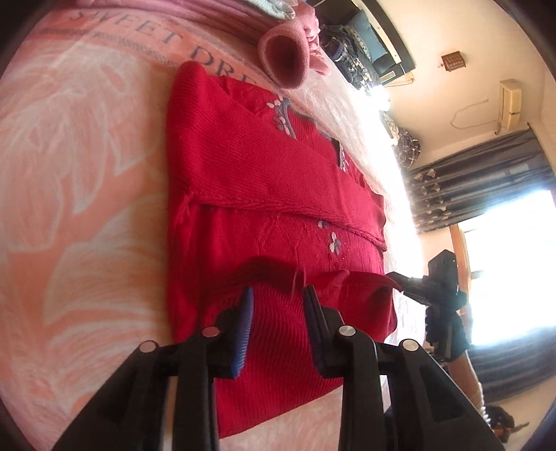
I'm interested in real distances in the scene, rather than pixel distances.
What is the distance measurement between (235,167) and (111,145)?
0.108 metres

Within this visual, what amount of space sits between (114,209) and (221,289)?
0.294 ft

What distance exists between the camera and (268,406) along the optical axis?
0.126m

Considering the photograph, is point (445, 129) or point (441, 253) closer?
point (441, 253)

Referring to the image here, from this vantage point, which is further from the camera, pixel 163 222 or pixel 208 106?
pixel 208 106

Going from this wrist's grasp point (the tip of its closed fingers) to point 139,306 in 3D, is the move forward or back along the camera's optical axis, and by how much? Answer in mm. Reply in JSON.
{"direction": "back", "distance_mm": 27}

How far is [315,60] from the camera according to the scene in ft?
1.503

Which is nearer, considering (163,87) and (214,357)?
(214,357)

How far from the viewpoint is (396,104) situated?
1613 mm

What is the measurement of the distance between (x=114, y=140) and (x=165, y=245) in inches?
3.45

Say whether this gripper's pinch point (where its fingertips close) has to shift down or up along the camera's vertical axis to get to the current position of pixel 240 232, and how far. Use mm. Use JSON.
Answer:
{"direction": "up", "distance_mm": 38}

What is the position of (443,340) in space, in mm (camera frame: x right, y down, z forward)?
(315, 199, 275)

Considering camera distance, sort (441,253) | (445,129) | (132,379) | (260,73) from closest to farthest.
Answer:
(132,379) < (260,73) < (441,253) < (445,129)

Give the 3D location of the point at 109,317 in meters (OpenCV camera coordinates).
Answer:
(-0.096, 0.047, 0.087)

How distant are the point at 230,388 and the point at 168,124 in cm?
20.5

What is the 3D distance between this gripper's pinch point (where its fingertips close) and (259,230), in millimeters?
70

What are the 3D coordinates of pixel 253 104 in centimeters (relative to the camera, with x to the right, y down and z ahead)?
(-3.0, -16.3, 22.7)

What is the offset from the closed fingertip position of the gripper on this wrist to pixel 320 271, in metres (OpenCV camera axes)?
(0.049, 0.006, 0.105)

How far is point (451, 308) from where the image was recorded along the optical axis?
0.284 metres

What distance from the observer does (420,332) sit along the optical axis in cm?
70.9

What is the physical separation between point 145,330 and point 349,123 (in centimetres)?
66.2

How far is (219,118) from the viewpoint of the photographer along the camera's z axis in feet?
0.572

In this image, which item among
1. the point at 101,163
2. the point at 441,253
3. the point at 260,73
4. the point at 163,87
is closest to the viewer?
the point at 101,163

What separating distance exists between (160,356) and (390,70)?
2088mm

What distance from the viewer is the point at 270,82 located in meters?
0.278

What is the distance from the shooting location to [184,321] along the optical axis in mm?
118

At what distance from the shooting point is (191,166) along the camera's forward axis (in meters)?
0.139
